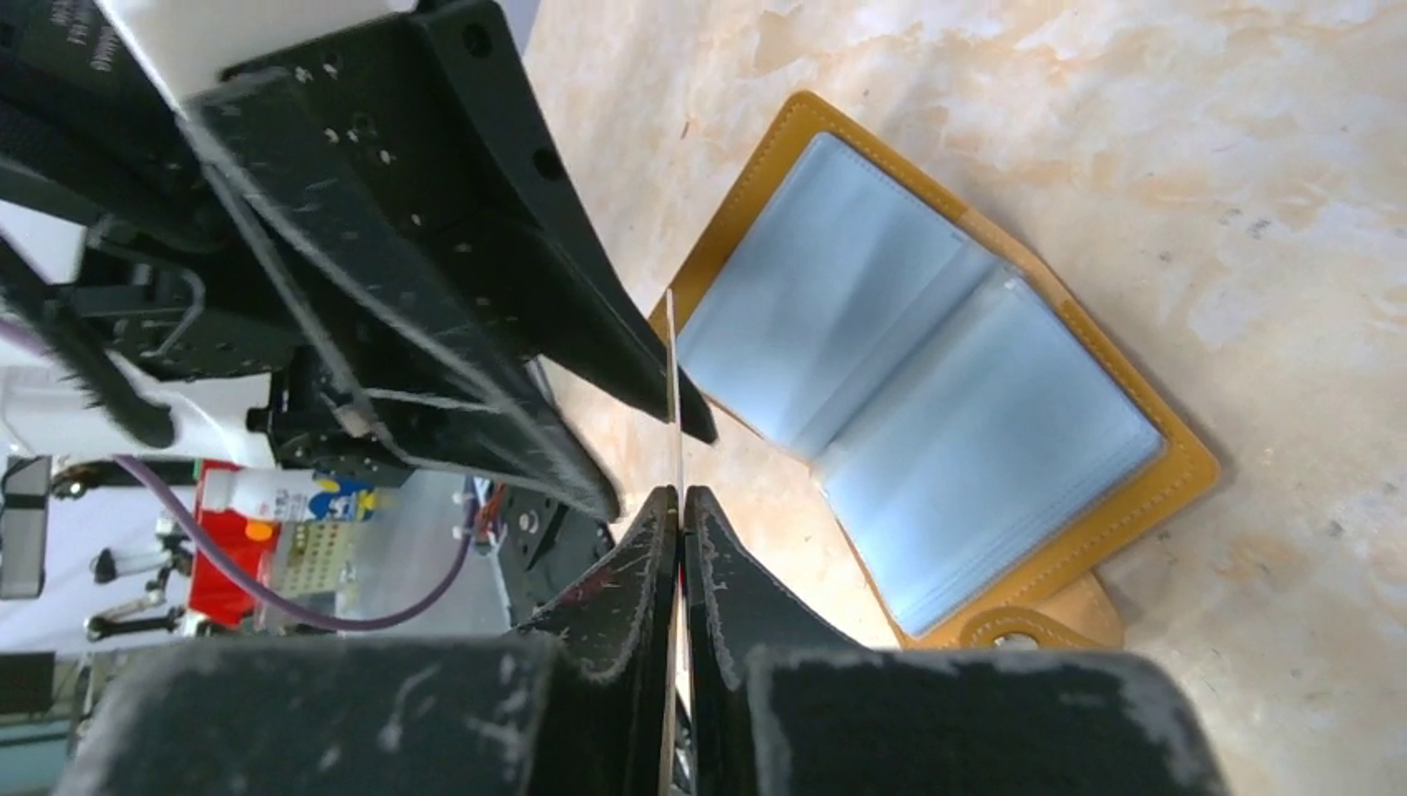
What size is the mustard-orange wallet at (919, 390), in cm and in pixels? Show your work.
True span ≈ 15.5 cm
Edge pixels: (737, 182), (1116, 615)
Span in the image = √((1116 − 737)² + (615 − 182)²) = 575 px
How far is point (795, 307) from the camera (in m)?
0.222
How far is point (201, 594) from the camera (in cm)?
81.6
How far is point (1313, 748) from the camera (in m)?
0.143
